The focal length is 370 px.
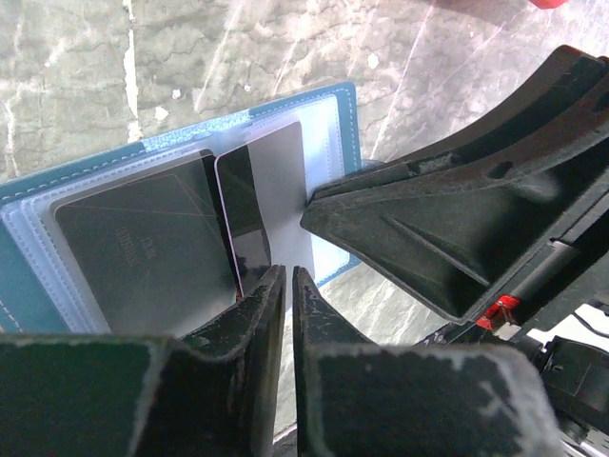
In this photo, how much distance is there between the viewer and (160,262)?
0.13 meters

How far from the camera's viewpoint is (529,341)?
0.39m

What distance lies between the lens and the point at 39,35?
0.10 metres

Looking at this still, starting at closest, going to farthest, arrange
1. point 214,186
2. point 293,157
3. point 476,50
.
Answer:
1. point 214,186
2. point 293,157
3. point 476,50

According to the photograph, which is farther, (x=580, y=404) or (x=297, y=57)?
(x=580, y=404)

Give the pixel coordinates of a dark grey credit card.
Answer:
[142, 257]

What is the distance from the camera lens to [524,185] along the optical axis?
122mm

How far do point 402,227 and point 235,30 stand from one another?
0.321 feet

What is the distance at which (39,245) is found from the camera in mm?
110

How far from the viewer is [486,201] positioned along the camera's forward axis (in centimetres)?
13.7

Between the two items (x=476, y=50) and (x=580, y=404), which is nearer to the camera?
(x=476, y=50)

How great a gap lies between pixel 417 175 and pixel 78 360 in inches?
5.94

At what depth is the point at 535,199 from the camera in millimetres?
126

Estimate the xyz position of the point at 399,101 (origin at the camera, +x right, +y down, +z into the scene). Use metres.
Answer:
(0.054, -0.073, 0.210)

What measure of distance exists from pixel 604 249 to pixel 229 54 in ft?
0.47

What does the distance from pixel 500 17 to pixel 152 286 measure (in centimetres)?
27.9

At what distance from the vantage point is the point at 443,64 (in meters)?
0.23

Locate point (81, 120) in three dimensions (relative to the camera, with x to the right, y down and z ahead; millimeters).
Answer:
(-67, -34, 112)
